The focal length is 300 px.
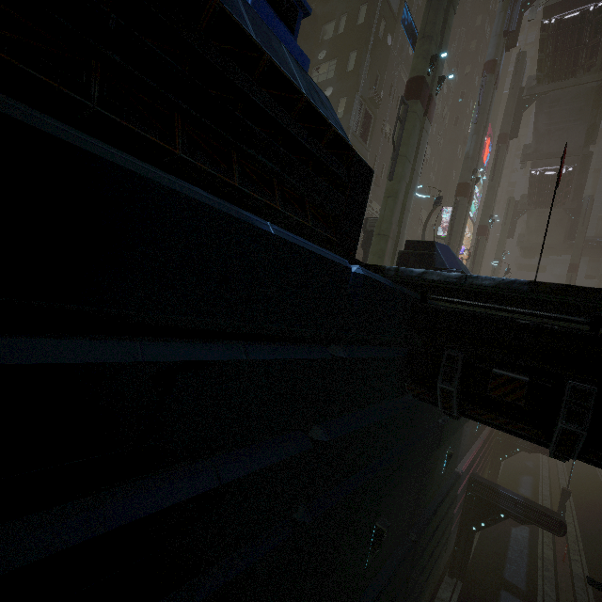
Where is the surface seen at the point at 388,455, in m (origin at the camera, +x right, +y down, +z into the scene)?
(1.51, 2.68, 5.22)

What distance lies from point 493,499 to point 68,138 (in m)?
18.7

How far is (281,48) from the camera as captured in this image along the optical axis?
310 centimetres

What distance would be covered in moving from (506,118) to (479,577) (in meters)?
35.8

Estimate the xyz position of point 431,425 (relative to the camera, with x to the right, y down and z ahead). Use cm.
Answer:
(318, 304, 734)

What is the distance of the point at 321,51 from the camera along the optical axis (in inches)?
812

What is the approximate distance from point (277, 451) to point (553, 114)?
136 ft

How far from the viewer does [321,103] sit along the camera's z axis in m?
3.35

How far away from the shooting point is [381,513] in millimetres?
5910

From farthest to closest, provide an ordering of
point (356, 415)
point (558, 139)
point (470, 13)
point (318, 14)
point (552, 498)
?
point (470, 13), point (558, 139), point (552, 498), point (318, 14), point (356, 415)

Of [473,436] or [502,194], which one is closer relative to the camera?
[473,436]

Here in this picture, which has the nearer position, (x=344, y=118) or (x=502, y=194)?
(x=344, y=118)

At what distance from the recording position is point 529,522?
42.9 feet

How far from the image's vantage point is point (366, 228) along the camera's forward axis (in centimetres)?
1485

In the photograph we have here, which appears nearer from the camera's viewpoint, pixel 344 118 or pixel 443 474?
pixel 443 474

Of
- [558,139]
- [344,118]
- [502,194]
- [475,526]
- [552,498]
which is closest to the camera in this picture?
[475,526]

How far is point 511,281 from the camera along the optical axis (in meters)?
3.20

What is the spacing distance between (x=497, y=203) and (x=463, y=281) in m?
80.1

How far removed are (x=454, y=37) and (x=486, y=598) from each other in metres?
46.8

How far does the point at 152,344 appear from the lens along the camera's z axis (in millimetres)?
1739

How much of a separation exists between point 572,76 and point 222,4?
36222 millimetres

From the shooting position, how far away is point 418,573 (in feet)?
28.8

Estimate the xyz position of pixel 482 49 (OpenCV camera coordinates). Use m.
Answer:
(21.34, -29.65, 35.47)
